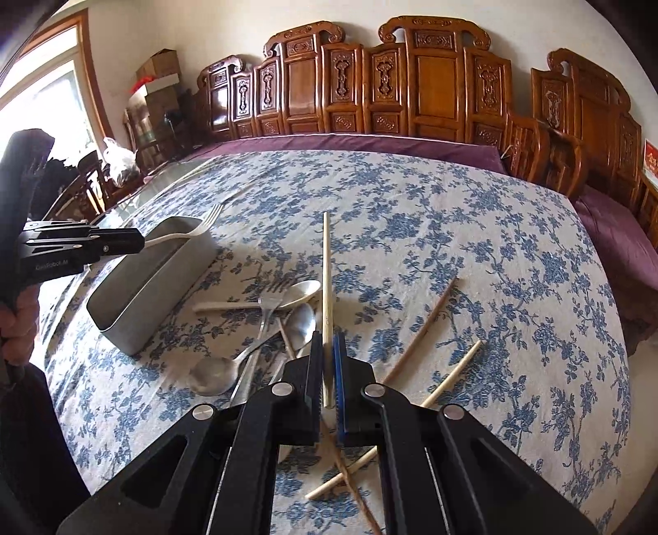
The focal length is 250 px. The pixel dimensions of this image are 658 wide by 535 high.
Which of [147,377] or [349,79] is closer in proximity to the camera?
[147,377]

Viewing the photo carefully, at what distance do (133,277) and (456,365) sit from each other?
0.438 m

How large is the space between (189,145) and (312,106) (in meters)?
1.053

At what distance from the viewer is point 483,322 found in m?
0.210

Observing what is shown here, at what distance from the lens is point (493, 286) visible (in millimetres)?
236

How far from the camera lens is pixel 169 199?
56.8 cm

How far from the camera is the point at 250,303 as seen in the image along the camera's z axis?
26.2 centimetres

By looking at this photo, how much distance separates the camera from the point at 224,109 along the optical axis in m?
1.373

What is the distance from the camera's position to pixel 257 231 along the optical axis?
1.205ft

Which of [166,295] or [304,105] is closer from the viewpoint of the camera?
[166,295]

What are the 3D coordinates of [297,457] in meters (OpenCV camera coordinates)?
(-0.022, 0.135, 0.154)

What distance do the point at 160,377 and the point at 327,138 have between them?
114.6 cm

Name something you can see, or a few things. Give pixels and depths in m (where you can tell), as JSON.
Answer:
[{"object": "white spoon", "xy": [296, 294], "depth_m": 0.251}, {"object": "tray", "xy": [136, 288]}, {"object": "floral tablecloth", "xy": [452, 231], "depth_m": 0.310}, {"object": "carved wooden bench", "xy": [411, 82], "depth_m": 0.840}, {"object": "fork", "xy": [185, 235]}, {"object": "pale chopstick", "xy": [326, 264]}]

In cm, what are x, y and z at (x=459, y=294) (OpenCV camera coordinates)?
(13.7, 1.7, 23.8)

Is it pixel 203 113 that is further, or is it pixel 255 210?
pixel 203 113

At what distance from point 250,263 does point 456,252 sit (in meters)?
0.260

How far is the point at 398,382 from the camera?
18.8cm

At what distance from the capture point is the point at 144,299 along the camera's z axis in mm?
236
